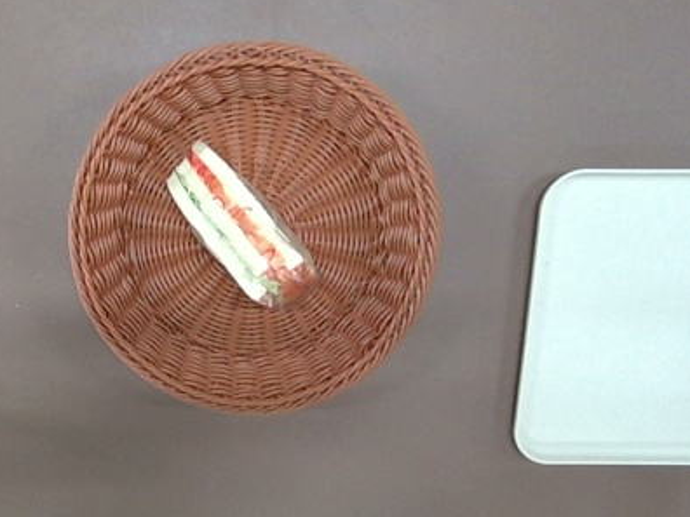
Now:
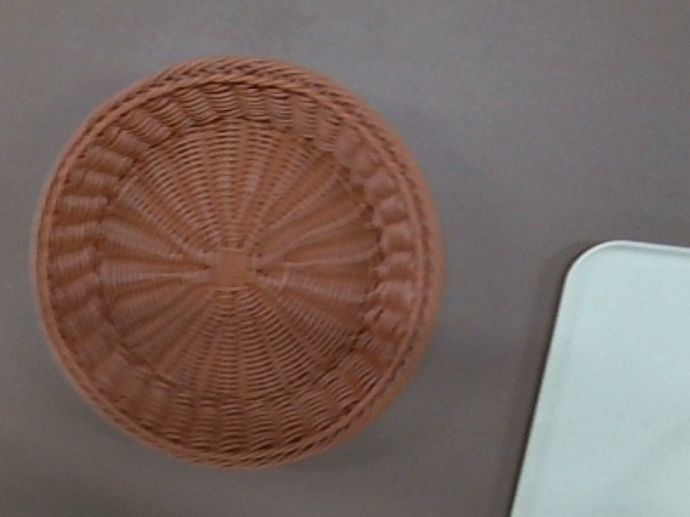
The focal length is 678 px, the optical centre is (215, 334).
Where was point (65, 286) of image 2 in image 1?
[101, 268]
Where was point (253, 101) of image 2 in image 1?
[255, 81]
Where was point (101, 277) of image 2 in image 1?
[130, 257]
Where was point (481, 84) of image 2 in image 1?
[451, 45]
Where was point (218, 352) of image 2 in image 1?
[245, 311]
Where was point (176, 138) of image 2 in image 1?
[186, 122]
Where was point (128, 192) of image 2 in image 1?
[146, 176]
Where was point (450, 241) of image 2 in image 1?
[438, 186]
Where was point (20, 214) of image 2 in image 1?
[44, 209]
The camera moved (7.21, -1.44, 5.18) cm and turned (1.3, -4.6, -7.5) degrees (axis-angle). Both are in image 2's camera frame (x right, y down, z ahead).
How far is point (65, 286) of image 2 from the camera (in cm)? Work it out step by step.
Same point in image 1: (101, 268)
Lens distortion: small
With the camera's turn undone = (101, 268) rotated by (-1.3, 4.6, 7.5) degrees = (165, 273)
Parallax in x = 165 - 65 = 100 px
Pixels from centre = 165 - 215 = -50 px
Depth = (focal length * move right - pixels from centre * move ahead) / parallax = (678 * 7.21 - (-50) * 5.18) / 100 = (4888.38 - (-259)) / 100 = 5147.38 / 100 = 51.5 cm
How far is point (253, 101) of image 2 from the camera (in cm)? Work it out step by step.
Same point in image 1: (255, 81)
Lens distortion: small
With the camera's turn undone = (255, 81) rotated by (-1.3, 4.6, 7.5) degrees = (341, 107)
Parallax in x = 341 - 253 = 88 px
Pixels from centre = 341 - 215 = 126 px
Depth = (focal length * move right - pixels from centre * move ahead) / parallax = (678 * 7.21 - 126 * 5.18) / 88 = (4888.38 - 652.68) / 88 = 4235.7 / 88 = 48.1 cm
